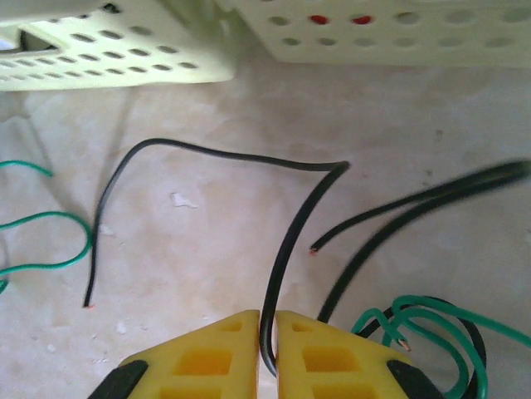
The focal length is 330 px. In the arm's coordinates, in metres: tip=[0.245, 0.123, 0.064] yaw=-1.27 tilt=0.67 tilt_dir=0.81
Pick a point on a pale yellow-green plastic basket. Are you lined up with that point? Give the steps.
Pale yellow-green plastic basket: at (122, 41)
Going straight down, the gripper lands at: (311, 297)
Offset right in the image ≈ -0.063 m
Offset up in the image ≈ 0.103 m
Image right, in the arm's axes = (cos(yaw), sin(yaw)) = (cos(-1.27), sin(-1.27)) = (0.296, -0.955)
Image up, in the arm's axes = (-sin(yaw), cos(yaw)) = (0.955, 0.296)
Move = offset right × image right + offset up × image up = -0.063 × (0.296, -0.955) + 0.103 × (0.955, 0.296) = (0.080, 0.091) m
New position = tip + move = (0.245, 0.123) + (0.080, 0.091) = (0.325, 0.214) m
Length of the move = √(0.080² + 0.091²) = 0.121 m
Lined up (within 0.02 m)? 0.121 ≥ 0.02, so no
